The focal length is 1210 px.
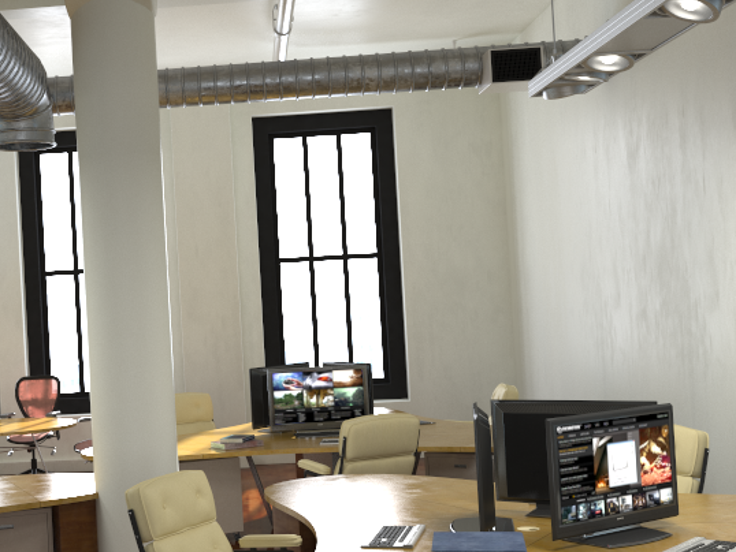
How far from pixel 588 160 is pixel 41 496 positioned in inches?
227

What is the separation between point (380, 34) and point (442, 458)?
4902mm

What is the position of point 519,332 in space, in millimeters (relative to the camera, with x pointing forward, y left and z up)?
(13731, -1587, -619)

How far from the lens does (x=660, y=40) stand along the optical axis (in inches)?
221

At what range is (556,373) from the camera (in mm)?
12252

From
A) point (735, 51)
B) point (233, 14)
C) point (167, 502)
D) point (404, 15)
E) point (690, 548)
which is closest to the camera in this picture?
point (690, 548)

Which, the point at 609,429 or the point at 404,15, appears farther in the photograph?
the point at 404,15

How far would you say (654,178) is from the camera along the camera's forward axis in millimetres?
9201

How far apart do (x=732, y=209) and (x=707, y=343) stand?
973 mm

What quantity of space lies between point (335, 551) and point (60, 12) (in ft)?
19.5

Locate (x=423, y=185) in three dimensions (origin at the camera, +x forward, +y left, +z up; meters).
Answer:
(13.97, -0.58, 1.02)

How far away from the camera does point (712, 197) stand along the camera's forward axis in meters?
8.17

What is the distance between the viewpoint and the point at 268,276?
45.8 feet

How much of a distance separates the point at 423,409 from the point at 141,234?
7278 millimetres

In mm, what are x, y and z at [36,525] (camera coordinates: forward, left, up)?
(7160, 2003, -1527)

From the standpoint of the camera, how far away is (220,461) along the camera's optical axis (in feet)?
30.5

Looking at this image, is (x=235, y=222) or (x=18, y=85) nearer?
(x=18, y=85)

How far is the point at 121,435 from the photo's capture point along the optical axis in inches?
278

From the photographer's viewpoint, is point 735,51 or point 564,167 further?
point 564,167

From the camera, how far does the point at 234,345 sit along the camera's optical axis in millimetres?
13491

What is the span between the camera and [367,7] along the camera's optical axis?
1116 cm

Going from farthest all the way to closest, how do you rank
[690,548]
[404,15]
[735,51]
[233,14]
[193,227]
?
[193,227], [404,15], [233,14], [735,51], [690,548]

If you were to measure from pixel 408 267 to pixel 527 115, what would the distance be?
220 cm
